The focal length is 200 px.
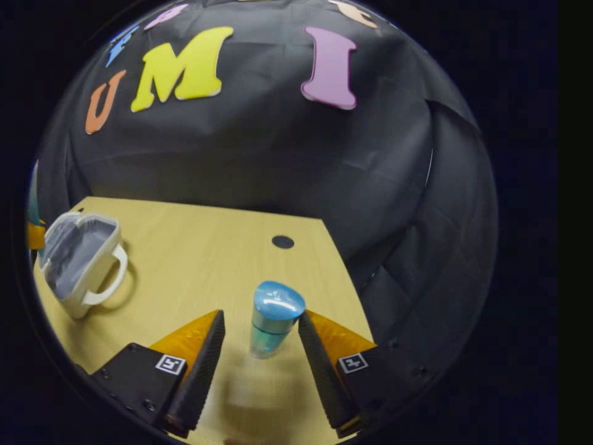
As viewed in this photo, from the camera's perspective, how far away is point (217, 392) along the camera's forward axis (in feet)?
0.496

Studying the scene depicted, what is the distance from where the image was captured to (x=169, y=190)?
57.6 centimetres

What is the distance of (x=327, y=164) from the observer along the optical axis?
1.949 ft

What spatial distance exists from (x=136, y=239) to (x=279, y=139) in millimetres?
485

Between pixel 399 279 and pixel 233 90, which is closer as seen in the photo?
pixel 233 90

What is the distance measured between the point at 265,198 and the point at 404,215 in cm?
54.3

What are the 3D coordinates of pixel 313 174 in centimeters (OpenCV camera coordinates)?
(5.6, -16.7, 60.8)

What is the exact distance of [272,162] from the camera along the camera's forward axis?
1.886ft

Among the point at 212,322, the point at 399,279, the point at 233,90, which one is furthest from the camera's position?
the point at 399,279

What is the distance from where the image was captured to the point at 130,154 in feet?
1.541

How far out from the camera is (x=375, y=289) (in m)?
0.900

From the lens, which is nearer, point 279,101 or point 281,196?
point 279,101

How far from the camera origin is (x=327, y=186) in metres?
0.635

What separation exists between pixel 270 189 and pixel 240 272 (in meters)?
0.344

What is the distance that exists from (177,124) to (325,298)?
0.646 meters

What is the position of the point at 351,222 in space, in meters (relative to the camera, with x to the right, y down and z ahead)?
(0.200, -0.003, 0.723)

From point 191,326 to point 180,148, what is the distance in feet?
1.967

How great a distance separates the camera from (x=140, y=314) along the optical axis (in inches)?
8.53

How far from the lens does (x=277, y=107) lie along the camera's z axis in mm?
481

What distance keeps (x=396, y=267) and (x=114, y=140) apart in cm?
123.3

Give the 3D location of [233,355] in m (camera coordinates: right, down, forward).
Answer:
(-0.077, 0.206, 0.211)

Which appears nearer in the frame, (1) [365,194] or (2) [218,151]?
(2) [218,151]

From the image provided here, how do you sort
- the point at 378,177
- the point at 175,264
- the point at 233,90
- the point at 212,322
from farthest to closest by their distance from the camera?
1. the point at 378,177
2. the point at 233,90
3. the point at 175,264
4. the point at 212,322
